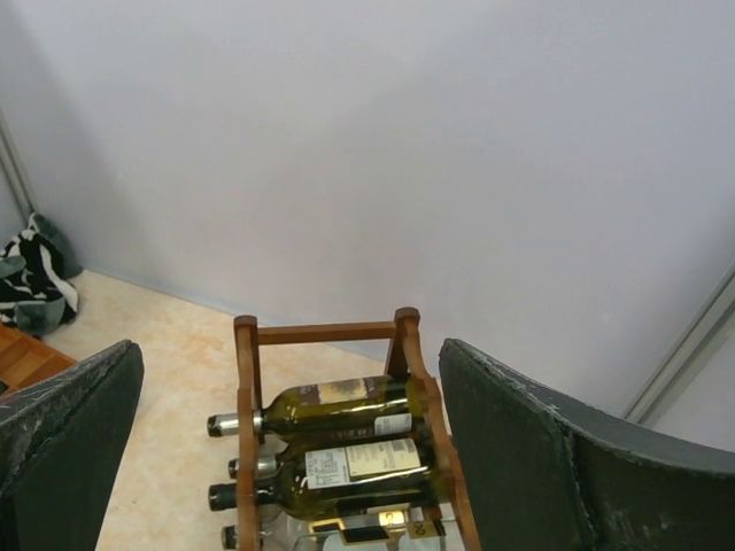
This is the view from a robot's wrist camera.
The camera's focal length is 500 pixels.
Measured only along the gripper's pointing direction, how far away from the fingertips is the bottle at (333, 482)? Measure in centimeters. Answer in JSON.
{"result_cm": 9.7}
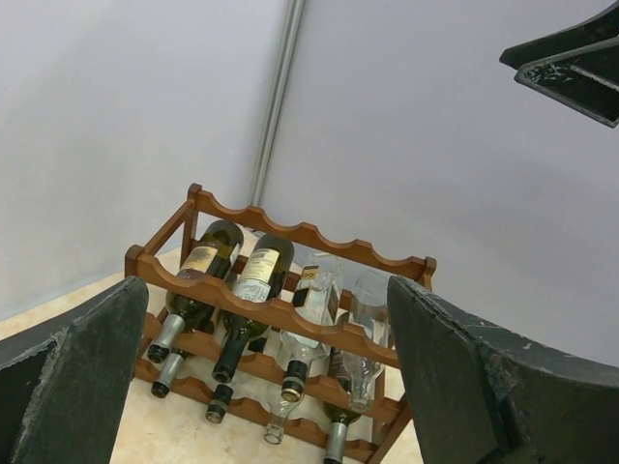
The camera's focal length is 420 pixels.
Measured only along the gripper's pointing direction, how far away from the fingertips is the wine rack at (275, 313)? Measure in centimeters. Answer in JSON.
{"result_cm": 18.9}
